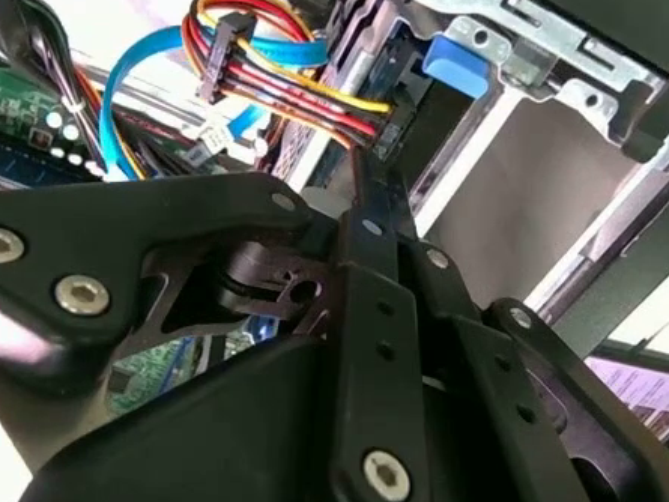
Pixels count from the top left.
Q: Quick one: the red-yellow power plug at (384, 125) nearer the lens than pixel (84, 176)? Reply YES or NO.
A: YES
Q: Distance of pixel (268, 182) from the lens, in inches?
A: About 4.6 inches
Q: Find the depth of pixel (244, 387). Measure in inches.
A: About 3.0 inches
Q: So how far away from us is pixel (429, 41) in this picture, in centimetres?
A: About 15.4 centimetres
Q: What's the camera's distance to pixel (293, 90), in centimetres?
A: About 15.6 centimetres
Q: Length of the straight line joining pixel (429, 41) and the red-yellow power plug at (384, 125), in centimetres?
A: About 2.5 centimetres
